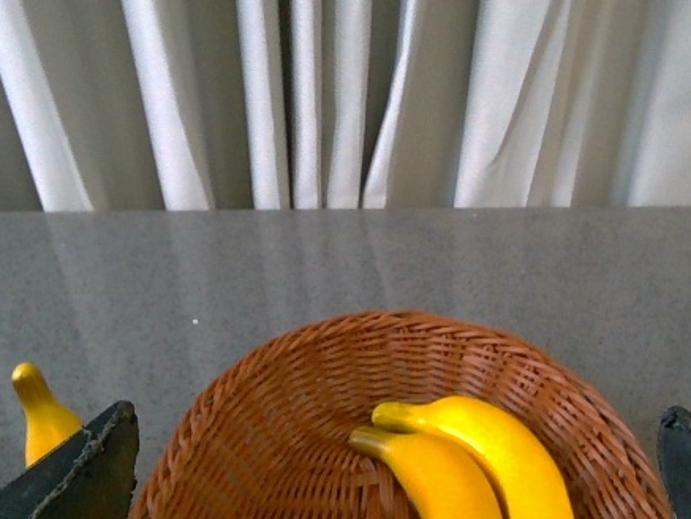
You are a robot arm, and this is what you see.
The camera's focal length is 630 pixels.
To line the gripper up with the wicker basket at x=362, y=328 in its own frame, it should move 0.1 inches right and 6.1 inches down.
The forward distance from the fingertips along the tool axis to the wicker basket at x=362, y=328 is 10.0 inches.
